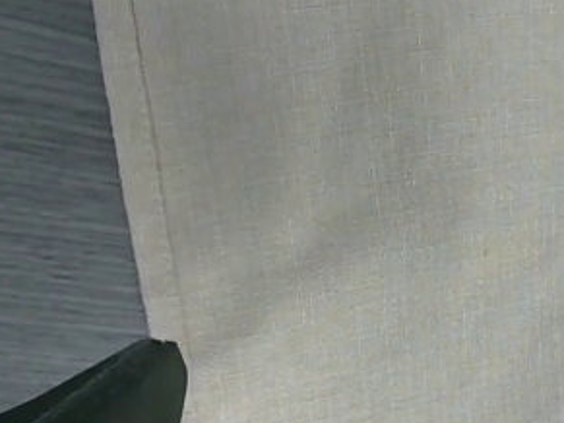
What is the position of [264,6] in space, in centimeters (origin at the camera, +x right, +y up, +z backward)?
(-0.4, 5.2, -20.2)

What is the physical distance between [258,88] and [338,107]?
2.2cm

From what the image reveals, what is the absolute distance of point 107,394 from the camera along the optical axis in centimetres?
11.7

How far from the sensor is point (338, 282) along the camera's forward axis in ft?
0.726

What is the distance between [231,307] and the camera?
0.217 m

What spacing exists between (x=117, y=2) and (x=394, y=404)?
0.450 feet

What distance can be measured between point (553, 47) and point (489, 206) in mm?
50

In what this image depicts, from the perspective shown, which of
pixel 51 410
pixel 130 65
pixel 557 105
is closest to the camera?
pixel 51 410

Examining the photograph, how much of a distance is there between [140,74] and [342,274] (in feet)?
0.249

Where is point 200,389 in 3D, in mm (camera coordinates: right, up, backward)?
(-23, -51, -221)

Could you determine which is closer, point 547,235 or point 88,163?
point 88,163

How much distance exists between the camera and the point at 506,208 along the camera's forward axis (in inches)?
8.86

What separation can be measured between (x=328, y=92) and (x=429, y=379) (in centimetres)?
9.4

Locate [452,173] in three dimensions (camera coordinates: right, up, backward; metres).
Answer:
(0.050, 0.011, -0.220)

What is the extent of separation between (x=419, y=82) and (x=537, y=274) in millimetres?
72

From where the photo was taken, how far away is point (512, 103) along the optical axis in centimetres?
21.8

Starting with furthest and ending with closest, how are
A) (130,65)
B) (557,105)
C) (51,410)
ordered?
(557,105)
(130,65)
(51,410)

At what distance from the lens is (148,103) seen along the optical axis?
0.203m

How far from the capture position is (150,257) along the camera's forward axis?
0.692 feet

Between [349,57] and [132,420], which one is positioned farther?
[349,57]

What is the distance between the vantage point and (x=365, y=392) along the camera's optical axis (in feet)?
0.755

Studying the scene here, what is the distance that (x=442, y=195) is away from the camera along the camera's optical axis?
221 millimetres
